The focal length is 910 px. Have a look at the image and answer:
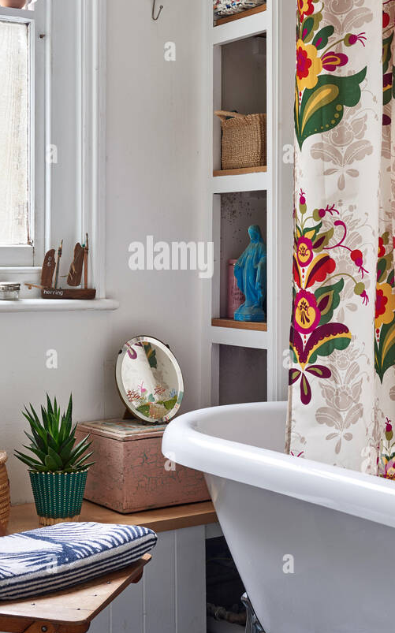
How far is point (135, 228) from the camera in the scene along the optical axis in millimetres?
2609

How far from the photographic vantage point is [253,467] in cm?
165

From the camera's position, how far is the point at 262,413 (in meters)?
2.24

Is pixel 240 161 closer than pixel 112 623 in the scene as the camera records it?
No

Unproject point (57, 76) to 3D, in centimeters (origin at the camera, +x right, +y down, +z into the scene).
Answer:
(-39, -67, 251)

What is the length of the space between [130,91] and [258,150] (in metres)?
0.41

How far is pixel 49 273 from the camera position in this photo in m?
2.48

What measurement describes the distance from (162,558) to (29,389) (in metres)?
0.57

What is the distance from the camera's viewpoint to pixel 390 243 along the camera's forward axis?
202 cm

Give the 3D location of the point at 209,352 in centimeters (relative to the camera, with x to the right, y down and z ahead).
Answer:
(4, 11, 273)

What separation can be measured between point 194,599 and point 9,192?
3.87 ft

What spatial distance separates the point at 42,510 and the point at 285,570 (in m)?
0.67

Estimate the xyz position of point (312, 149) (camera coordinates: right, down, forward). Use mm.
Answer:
(235, -342, 1859)

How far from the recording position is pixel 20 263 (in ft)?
8.21

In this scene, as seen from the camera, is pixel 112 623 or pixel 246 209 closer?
pixel 112 623

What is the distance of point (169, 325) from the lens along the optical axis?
8.80ft

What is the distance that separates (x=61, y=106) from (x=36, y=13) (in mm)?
263

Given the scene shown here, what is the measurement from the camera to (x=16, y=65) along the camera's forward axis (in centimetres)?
247

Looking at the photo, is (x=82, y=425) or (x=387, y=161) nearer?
(x=387, y=161)

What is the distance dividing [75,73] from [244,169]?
549 mm

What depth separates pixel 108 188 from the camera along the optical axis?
255 cm
